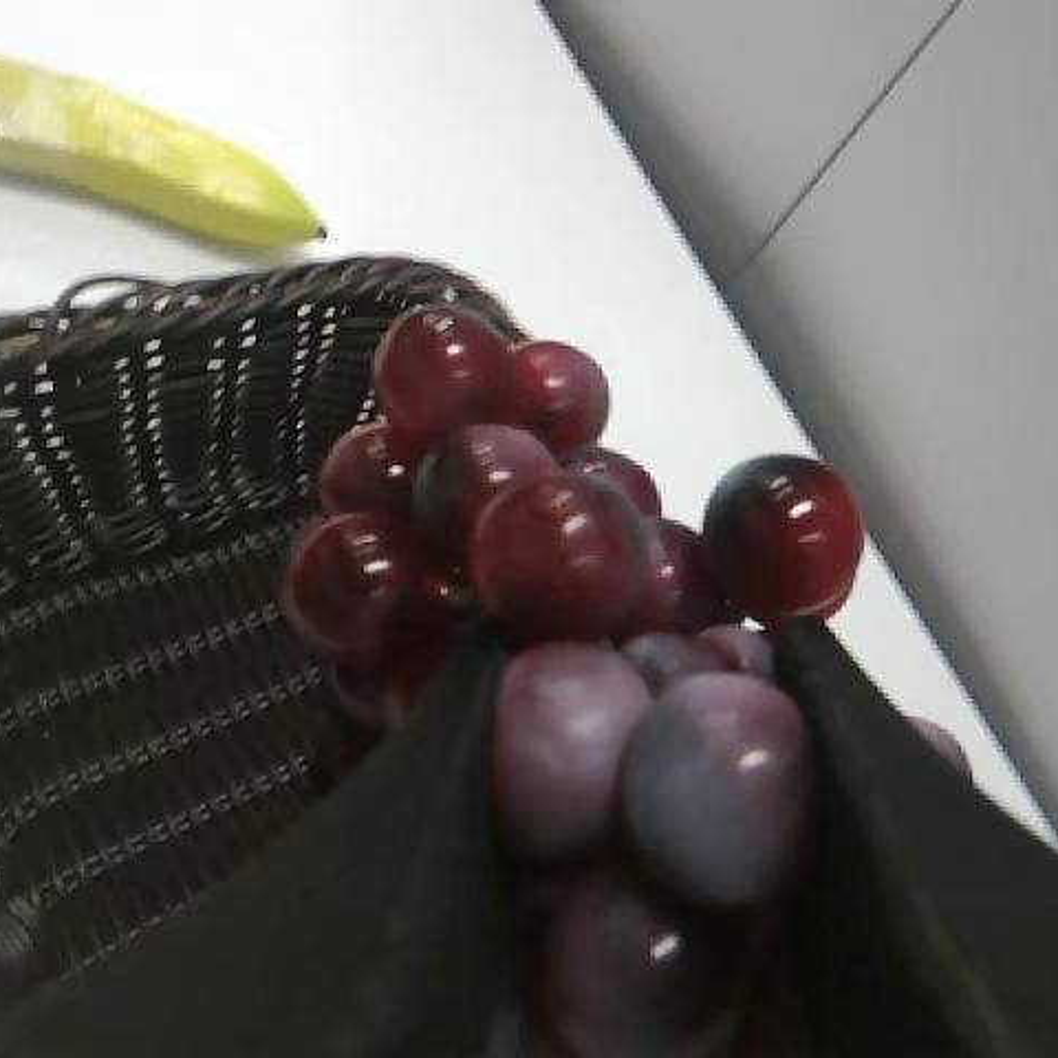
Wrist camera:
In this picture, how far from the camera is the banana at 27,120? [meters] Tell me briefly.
In this image, the depth of the banana at 27,120 is roughly 0.343 m.

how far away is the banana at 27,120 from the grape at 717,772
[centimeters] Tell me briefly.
The grape at 717,772 and the banana at 27,120 sit about 35.5 cm from each other.

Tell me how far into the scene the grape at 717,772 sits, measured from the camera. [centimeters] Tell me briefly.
The grape at 717,772 sits 8.7 cm from the camera.

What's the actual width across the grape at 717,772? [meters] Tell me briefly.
The grape at 717,772 is approximately 0.016 m in width.

